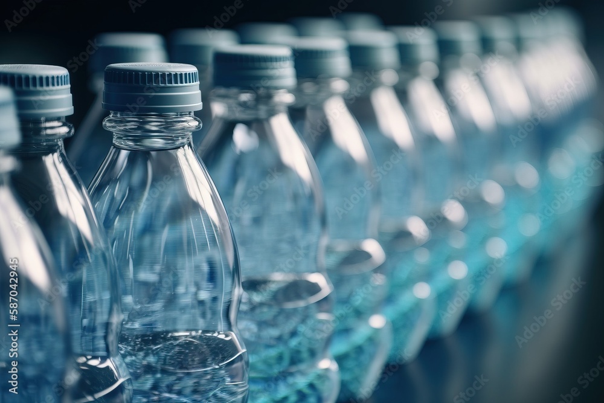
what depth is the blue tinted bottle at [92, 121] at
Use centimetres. About 56.2 cm.
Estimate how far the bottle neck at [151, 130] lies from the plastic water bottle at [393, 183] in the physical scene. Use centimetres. About 22.6 cm.
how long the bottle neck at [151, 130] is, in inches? About 1.3 in.
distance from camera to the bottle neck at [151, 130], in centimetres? About 44.0 cm.
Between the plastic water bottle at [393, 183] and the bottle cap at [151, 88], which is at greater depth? The plastic water bottle.
